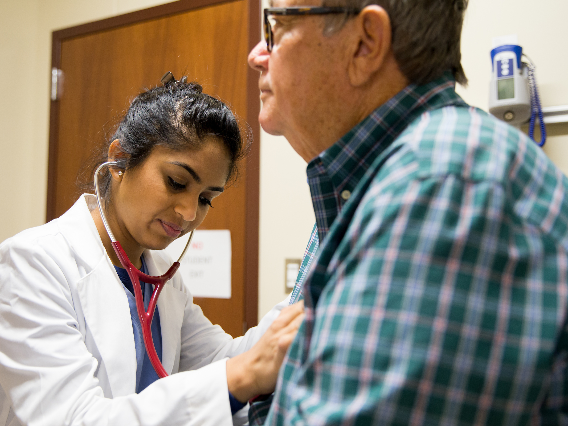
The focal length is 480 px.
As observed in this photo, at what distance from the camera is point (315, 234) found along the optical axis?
3.02 feet

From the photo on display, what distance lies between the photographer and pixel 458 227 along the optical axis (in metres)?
0.43

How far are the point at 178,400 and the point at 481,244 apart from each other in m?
0.52

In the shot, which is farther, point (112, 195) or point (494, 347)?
point (112, 195)

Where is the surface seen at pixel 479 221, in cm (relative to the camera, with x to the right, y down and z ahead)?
(17, 1, 43)

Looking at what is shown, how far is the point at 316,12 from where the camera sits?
0.64 meters

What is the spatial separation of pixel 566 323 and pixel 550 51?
1.36 m

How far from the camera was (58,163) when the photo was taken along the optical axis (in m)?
2.35

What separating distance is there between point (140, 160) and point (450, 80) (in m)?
0.78

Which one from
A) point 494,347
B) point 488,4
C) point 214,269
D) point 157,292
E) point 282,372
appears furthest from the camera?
point 214,269

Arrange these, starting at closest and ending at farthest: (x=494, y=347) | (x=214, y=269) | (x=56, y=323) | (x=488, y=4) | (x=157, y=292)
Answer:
1. (x=494, y=347)
2. (x=56, y=323)
3. (x=157, y=292)
4. (x=488, y=4)
5. (x=214, y=269)

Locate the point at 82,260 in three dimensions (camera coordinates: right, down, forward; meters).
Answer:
(-0.45, 0.11, 1.07)

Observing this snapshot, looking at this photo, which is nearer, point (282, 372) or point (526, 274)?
point (526, 274)

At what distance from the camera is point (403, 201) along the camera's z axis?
1.47ft

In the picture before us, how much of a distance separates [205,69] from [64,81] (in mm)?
816

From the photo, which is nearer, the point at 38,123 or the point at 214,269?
the point at 214,269

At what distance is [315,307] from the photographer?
54 centimetres

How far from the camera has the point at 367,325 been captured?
436 mm

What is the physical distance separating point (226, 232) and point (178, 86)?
2.57 feet

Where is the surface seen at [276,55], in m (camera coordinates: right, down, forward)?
(-0.01, -0.22, 0.68)

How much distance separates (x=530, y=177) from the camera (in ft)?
1.56

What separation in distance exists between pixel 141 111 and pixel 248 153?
70cm

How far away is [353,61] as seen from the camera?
25.0 inches
